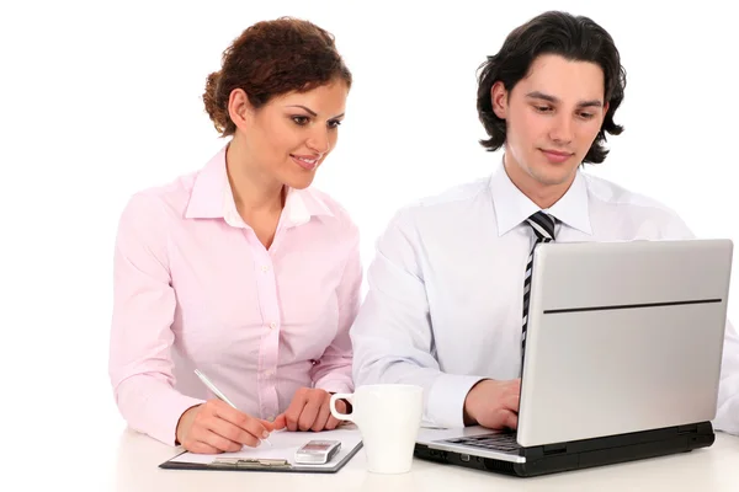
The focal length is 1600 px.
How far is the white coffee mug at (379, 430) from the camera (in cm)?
194.4
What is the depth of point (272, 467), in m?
1.99
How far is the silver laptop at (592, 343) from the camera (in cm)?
192.9
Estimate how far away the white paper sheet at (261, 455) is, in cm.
211.3
